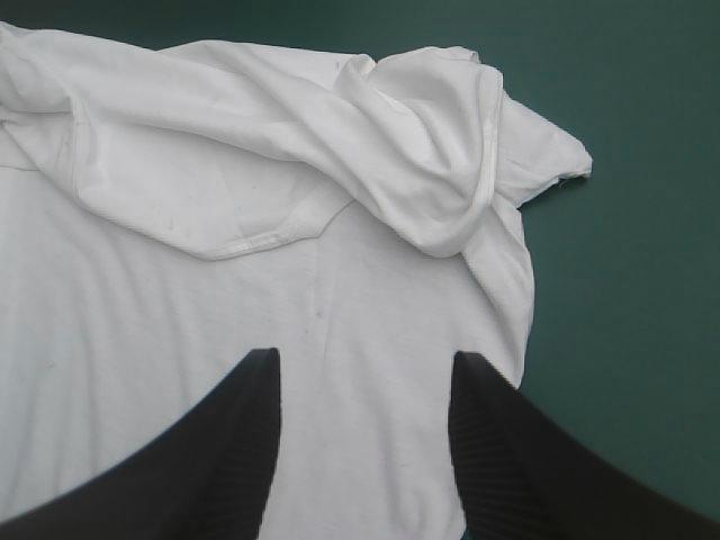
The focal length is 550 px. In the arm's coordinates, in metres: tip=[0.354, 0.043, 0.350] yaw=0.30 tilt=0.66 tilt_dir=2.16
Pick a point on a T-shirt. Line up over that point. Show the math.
T-shirt: pixel (214, 201)
Where the gripper would land: (443, 397)
Error right in the picture ≈ -0.177 m
Error up in the picture ≈ 0.145 m
Picture right, in the arm's axes = (cos(yaw), sin(yaw)) = (cos(0.30), sin(0.30)) = (0.955, 0.296)
Picture up, in the arm's axes = (-sin(yaw), cos(yaw)) = (-0.296, 0.955)
Move = error right × picture right + error up × picture up = -0.177 × (0.955, 0.296) + 0.145 × (-0.296, 0.955) = (-0.212, 0.086) m
New position = tip + move = (0.354, 0.043) + (-0.212, 0.086) = (0.142, 0.129) m
Distance to move = √((-0.212)² + 0.086²) = 0.229 m
Already lined up (within 0.02 m)? 0.229 ≥ 0.02, so no
